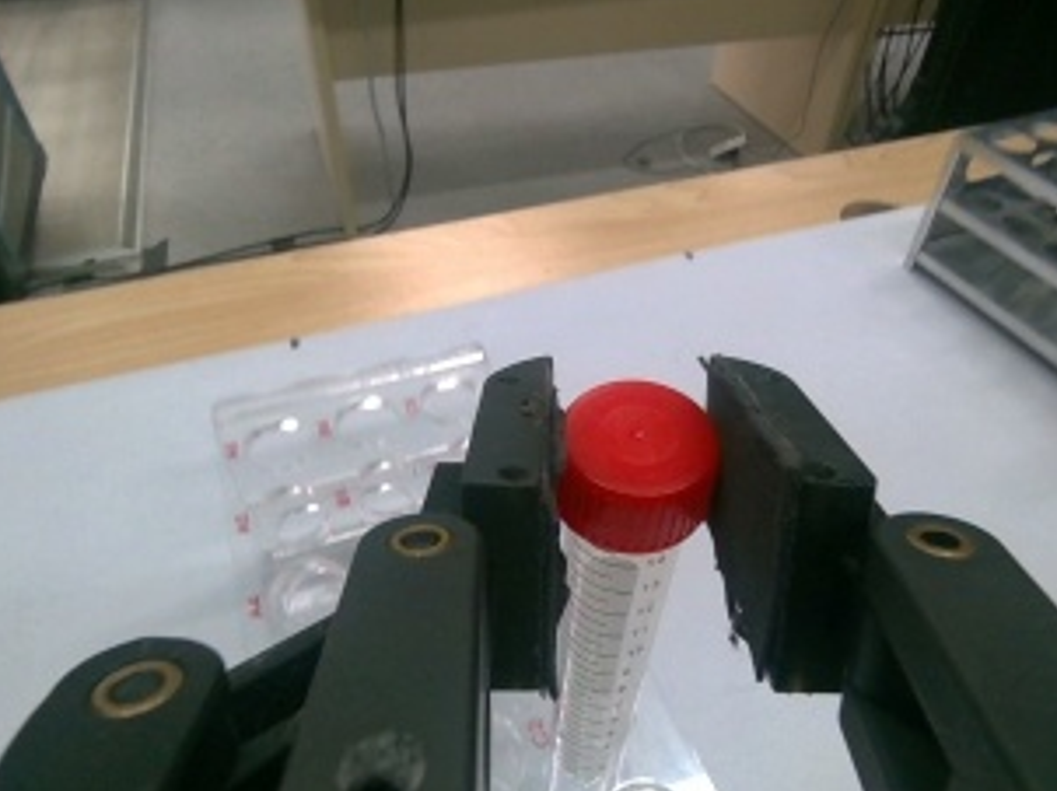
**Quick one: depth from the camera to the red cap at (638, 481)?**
82 millimeters

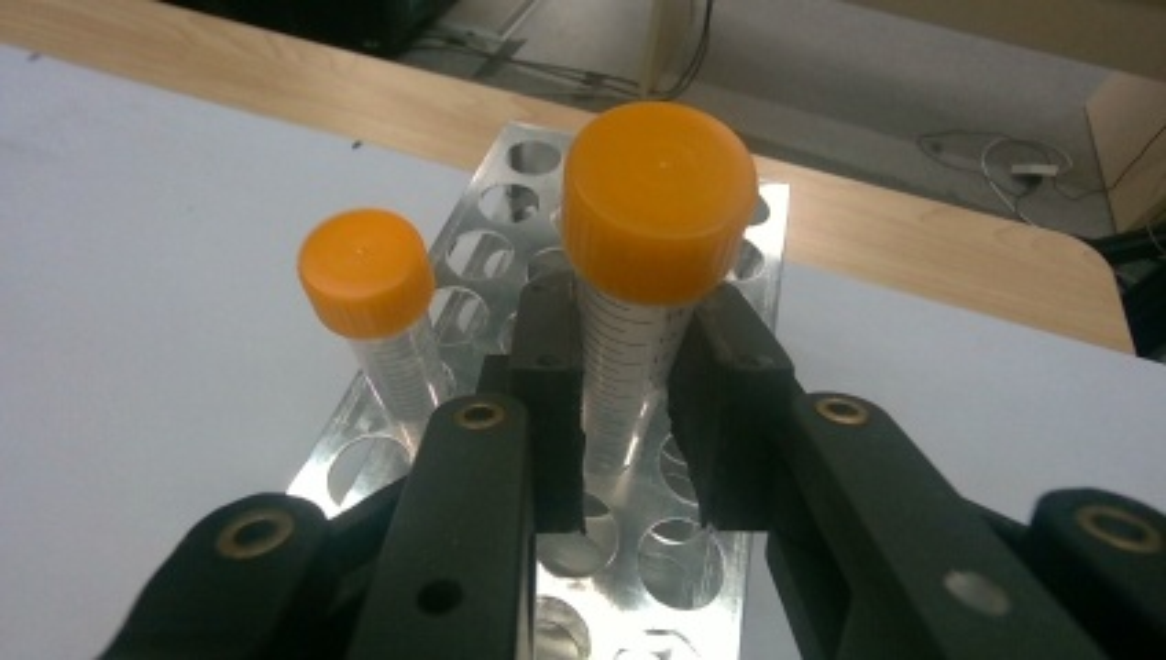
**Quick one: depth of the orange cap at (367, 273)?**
97 millimeters

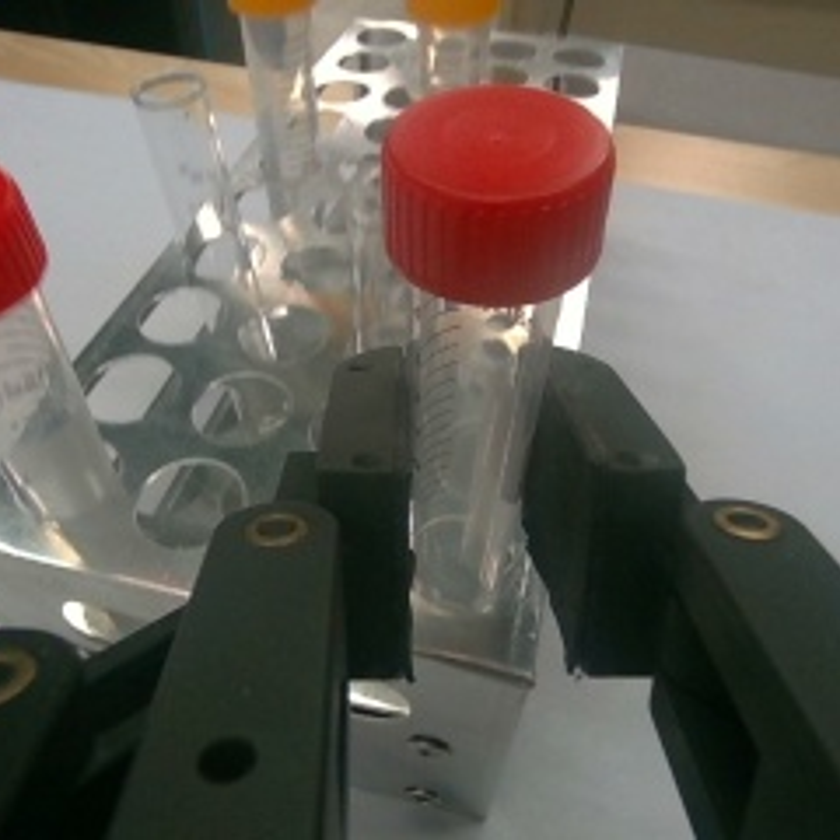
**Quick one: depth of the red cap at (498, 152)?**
55 millimeters

